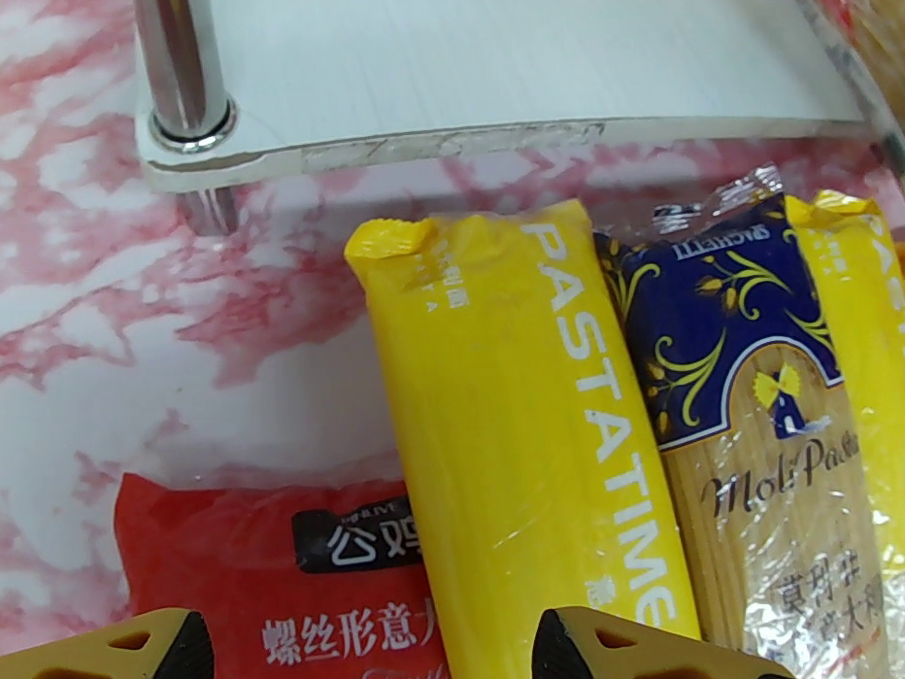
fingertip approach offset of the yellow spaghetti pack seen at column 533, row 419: 0.079 meters
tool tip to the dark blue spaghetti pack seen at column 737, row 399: 0.141 meters
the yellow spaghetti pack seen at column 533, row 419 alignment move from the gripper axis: 0.053 meters right; 0.021 meters down
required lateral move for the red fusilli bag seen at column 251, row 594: left
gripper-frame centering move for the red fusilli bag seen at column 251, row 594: 0.026 meters left; 0.066 meters down
